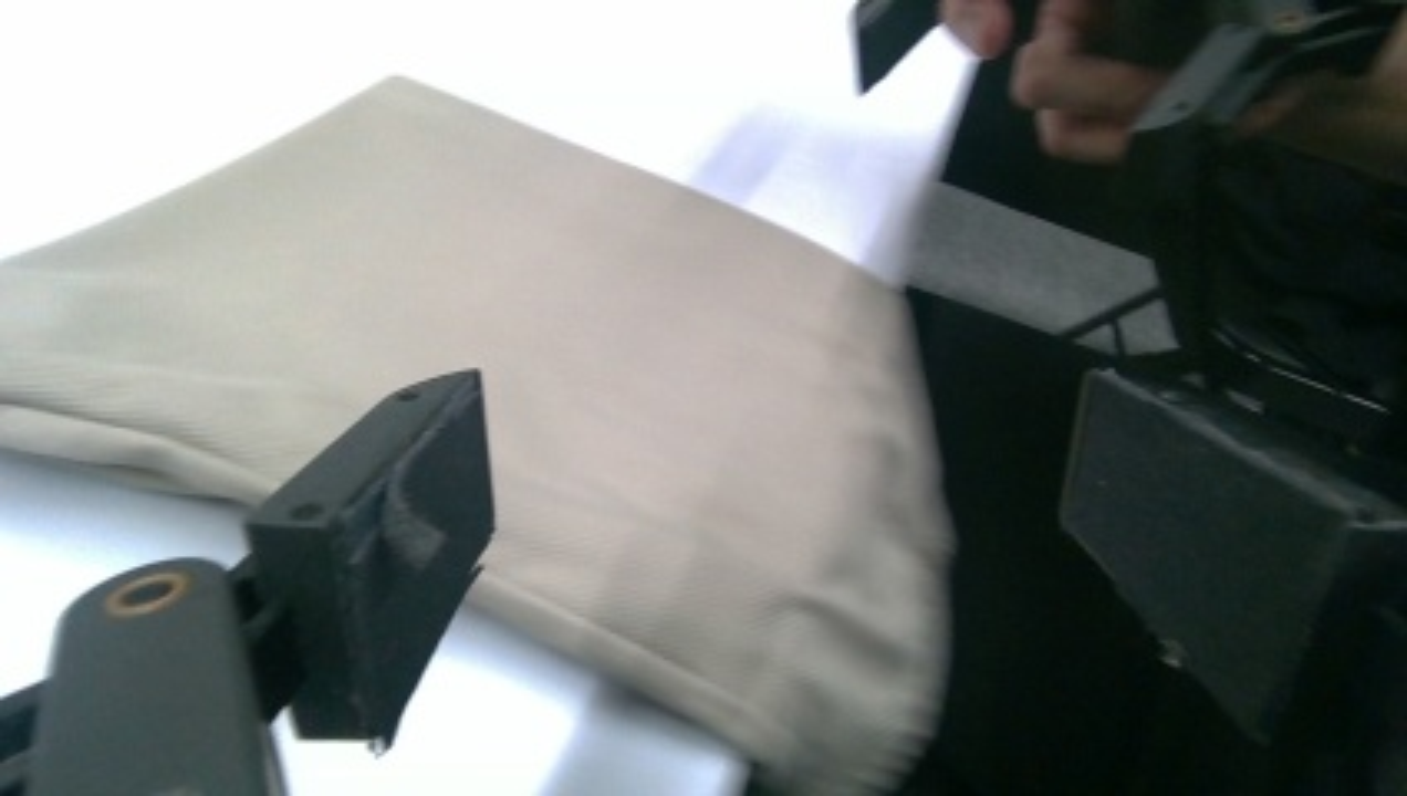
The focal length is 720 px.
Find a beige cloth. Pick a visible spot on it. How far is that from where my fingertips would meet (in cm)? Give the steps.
Where the fingertips would meet: at (768, 439), depth: about 11.2 cm
Beige cloth: at (416, 243), depth: about 22.2 cm
Forward = object depth - fingertip depth = 22.2 - 11.2 = 11.0 cm
Right of the fingertips: about -9.8 cm
Down from the fingertips: about -5.4 cm
Distance = sqrt(forward^2 + right^2 + down^2) = sqrt(11.0^2 + (-9.8)^2 + (-5.4)^2) = 15.7 cm
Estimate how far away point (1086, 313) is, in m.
1.15
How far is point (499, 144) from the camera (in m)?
0.27
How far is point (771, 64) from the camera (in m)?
0.36
